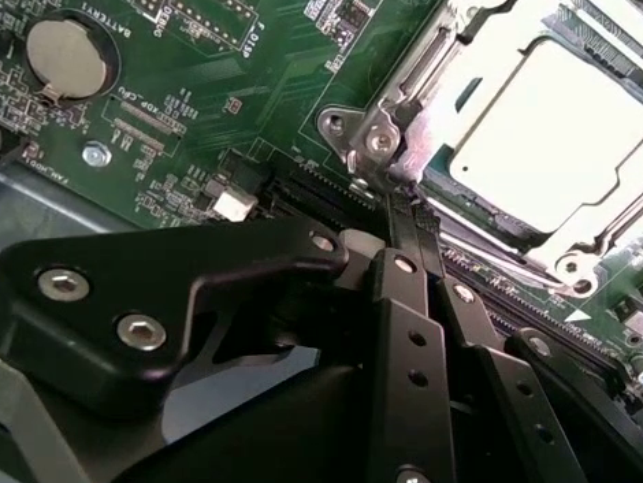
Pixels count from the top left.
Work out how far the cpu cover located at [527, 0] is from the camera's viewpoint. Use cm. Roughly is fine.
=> 12 centimeters
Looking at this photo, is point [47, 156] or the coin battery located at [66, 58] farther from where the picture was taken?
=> point [47, 156]
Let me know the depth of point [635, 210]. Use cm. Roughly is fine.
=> 15 centimeters
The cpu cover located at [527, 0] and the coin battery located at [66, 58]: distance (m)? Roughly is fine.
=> 0.11 meters
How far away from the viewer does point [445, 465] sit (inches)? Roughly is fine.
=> 3 inches
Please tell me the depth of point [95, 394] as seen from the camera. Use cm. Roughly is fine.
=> 7 centimeters
